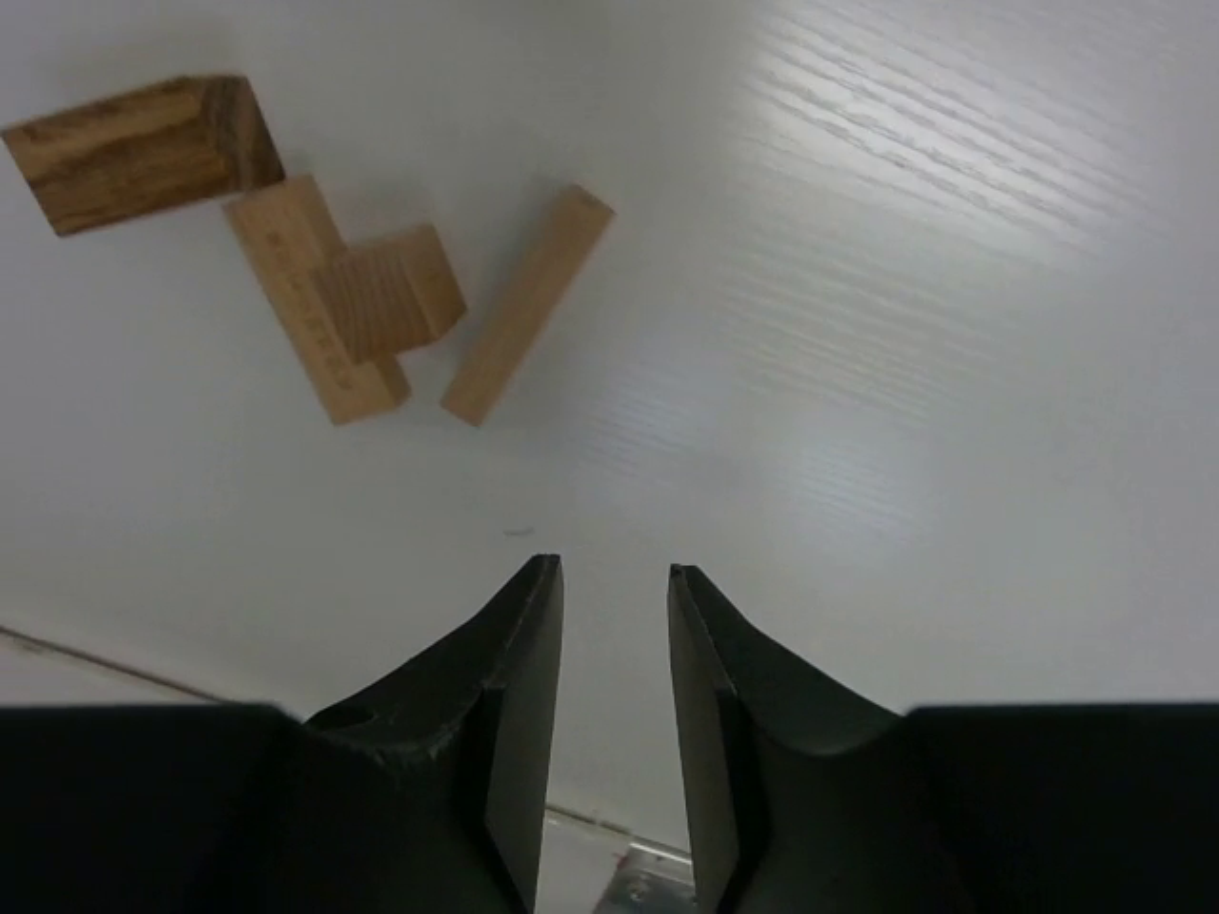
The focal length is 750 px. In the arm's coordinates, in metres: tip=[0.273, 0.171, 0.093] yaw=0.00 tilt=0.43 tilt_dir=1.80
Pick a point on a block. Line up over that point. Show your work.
Block: pixel (179, 141)
Spot straight below the gripper: (646, 390)
Gap right in the image ≈ -0.122 m
Gap up in the image ≈ 0.077 m
Image right, in the arm's axes = (cos(yaw), sin(yaw)) = (cos(0.00), sin(0.00)) = (1.000, 0.000)
Image up, in the arm's axes = (-sin(yaw), cos(yaw)) = (0.000, 1.000)
Move = gap right × image right + gap up × image up = -0.122 × (1.000, 0.000) + 0.077 × (0.000, 1.000) = (-0.122, 0.077) m
New position = tip + move = (0.273, 0.171) + (-0.122, 0.077) = (0.151, 0.248) m
Length of the move = √((-0.122)² + 0.077²) = 0.144 m
Already lined up (within 0.02 m)? 0.144 ≥ 0.02, so no
